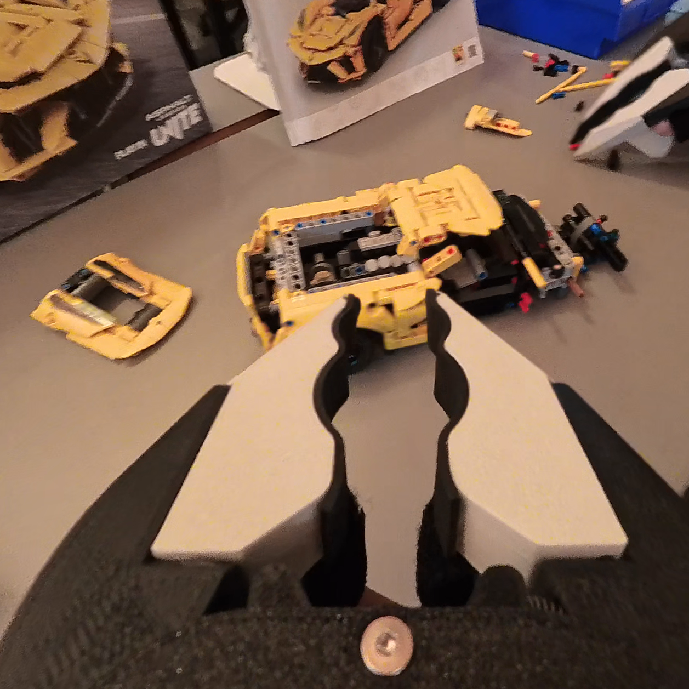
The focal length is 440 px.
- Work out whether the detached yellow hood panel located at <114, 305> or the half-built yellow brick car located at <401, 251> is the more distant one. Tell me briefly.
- That would be the detached yellow hood panel.
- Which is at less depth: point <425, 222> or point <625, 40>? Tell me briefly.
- Point <425, 222>.
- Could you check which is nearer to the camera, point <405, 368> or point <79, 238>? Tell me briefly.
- Point <405, 368> is in front.
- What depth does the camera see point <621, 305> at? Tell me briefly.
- Depth: 28.4 centimeters.
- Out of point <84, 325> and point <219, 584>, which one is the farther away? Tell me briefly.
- Looks like point <84, 325>.
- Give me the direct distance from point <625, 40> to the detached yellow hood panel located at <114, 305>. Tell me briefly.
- 64.5 centimeters
